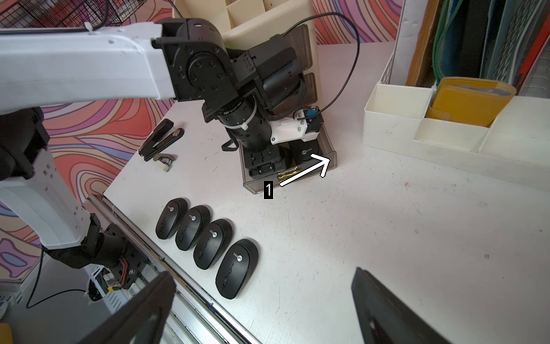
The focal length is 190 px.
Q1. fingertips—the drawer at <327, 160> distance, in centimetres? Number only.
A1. 32.1

